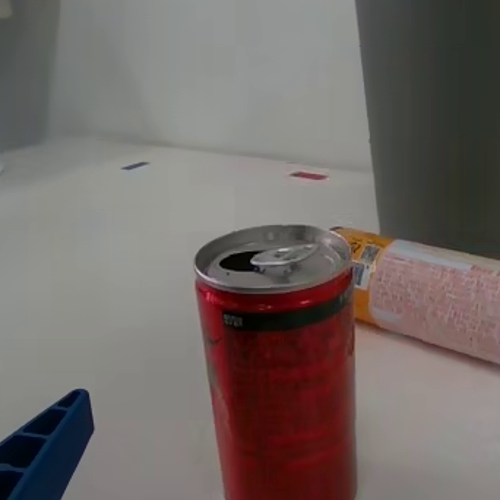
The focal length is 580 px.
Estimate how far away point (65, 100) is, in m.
0.939
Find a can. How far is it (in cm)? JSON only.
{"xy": [277, 328], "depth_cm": 16.9}
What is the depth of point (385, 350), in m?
0.322
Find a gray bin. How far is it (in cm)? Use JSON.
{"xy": [491, 75], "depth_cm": 34.6}
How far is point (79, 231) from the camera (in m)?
0.532
